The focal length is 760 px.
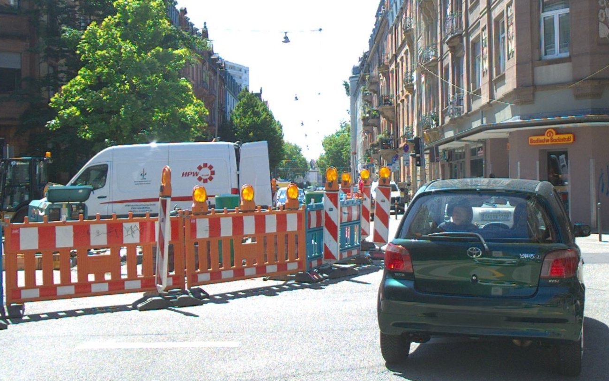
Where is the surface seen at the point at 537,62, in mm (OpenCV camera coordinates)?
(7524, -3945, 24085)

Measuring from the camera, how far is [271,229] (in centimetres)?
1123

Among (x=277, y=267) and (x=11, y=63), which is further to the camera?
(x=11, y=63)

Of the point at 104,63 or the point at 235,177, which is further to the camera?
the point at 104,63

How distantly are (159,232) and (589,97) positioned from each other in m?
17.0

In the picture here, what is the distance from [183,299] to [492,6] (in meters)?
21.8

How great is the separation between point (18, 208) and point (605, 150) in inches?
717

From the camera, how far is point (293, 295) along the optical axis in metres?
9.88

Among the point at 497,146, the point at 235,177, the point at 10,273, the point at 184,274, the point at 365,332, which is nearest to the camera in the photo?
the point at 365,332

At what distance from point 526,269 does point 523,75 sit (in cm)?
2004

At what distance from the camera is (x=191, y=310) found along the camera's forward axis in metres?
8.85

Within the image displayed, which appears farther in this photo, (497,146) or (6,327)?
(497,146)

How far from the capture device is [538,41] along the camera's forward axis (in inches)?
949

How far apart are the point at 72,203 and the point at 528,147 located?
566 inches

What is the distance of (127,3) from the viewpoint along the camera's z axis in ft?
98.0

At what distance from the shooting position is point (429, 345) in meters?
6.05

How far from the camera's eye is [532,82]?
2415 cm

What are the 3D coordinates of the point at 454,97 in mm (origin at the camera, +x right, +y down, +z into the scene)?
(6838, -4033, 34107)

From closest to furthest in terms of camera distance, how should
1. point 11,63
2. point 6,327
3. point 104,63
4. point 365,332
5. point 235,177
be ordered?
point 365,332
point 6,327
point 235,177
point 104,63
point 11,63

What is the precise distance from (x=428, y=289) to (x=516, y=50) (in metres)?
20.3

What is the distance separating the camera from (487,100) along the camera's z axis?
28.4 meters

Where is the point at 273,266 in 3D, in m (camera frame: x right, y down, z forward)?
(-0.46, 1.07, 11.19)

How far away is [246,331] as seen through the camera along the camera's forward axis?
7589 mm
